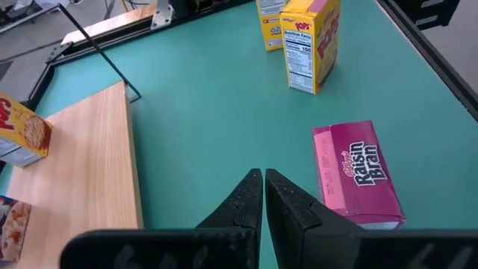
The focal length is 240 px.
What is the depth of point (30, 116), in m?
0.364
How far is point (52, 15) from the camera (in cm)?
332.7
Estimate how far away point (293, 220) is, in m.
0.064
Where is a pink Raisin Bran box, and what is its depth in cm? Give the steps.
Location: (359, 195)
Opposite edges: (322, 189), (386, 167)
Size in pixels = √((386 - 322)² + (189 - 167)²) = 68 px
Actual size ≈ 4.1 cm
Depth = focal length · actual size / size in pixels = 240 · 4.1 / 68 = 14.5 cm
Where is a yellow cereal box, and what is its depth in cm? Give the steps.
Location: (25, 130)
Opposite edges: (25, 107), (25, 165)
Size in pixels = 165 - 107 = 58 px
Actual size ≈ 8.7 cm
Depth = focal length · actual size / size in pixels = 240 · 8.7 / 58 = 36.0 cm
